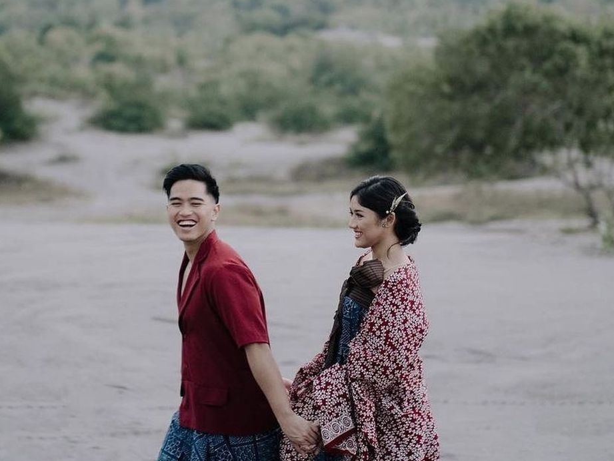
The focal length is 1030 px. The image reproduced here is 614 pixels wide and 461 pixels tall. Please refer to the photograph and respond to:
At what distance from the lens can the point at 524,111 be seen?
1843 cm

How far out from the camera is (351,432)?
303 centimetres

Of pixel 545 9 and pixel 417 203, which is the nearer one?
pixel 545 9

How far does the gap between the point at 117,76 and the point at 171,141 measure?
8420 mm

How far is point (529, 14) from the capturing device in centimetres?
1835

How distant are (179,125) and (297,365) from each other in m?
26.8

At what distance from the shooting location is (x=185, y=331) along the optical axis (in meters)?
3.16

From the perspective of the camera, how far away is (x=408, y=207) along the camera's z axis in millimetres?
3219

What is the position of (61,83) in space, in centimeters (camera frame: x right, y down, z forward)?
(-903, -541, 3756)

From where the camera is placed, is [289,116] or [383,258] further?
[289,116]

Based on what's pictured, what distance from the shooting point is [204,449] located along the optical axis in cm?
313

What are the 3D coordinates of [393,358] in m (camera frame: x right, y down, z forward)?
(0.26, 0.38, 3.05)

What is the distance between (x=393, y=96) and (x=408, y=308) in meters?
19.4

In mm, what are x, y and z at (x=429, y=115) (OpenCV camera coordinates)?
(2267, -2144, 19186)

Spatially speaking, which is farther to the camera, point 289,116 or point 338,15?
point 338,15

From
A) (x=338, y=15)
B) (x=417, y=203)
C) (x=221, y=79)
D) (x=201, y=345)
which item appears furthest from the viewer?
(x=338, y=15)

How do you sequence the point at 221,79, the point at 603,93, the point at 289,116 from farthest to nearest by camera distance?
1. the point at 221,79
2. the point at 289,116
3. the point at 603,93

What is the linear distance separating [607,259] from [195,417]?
11.3 meters

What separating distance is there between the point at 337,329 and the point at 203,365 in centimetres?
42

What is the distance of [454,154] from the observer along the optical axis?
1950 centimetres

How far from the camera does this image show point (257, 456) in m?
3.18

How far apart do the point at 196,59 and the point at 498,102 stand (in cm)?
3215

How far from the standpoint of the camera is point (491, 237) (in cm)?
1653
